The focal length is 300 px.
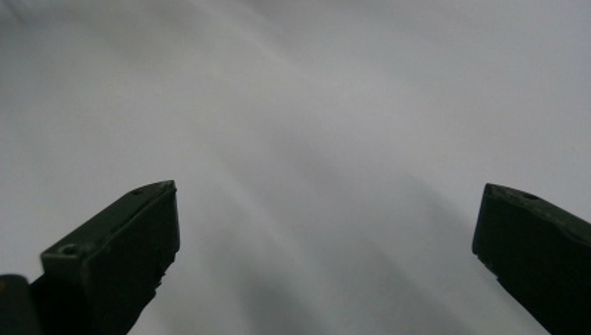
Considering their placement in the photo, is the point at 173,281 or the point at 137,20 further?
the point at 137,20

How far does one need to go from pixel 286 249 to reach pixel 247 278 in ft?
0.064

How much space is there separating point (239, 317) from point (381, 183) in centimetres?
8.3

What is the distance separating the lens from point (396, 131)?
158 millimetres

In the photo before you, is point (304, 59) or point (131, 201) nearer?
point (131, 201)

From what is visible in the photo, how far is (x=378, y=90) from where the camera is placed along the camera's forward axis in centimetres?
17.5

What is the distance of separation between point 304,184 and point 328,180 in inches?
0.45

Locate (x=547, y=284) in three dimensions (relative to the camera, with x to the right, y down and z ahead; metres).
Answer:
(0.056, 0.026, 0.067)

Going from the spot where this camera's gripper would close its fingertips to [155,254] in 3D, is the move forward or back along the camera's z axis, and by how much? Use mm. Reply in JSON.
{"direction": "back", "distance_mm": 36}

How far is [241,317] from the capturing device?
113 millimetres

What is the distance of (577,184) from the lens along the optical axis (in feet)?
0.450

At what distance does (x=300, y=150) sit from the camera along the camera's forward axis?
154mm

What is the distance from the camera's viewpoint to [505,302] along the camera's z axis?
0.368ft

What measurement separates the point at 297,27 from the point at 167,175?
0.136 m

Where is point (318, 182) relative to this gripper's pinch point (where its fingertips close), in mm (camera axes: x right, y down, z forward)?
(2, 0, 31)

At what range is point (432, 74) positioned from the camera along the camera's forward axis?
0.593ft

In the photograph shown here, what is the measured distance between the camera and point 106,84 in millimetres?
187

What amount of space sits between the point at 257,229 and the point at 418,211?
0.072 m

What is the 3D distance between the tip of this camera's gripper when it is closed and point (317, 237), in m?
0.029

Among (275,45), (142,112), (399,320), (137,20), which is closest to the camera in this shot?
(399,320)

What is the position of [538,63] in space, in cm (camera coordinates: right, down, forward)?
(14.9, -6.3, 18.3)

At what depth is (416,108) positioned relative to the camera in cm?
16.7

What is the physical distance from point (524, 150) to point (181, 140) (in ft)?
0.573

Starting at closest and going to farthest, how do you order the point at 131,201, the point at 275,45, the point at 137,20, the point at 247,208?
the point at 131,201
the point at 247,208
the point at 275,45
the point at 137,20

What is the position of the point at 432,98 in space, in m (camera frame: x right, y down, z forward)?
(0.078, -0.039, 0.170)

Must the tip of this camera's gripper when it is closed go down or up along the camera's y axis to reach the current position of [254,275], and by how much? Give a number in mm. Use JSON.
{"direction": "down", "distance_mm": 37}

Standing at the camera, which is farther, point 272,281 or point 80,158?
point 80,158
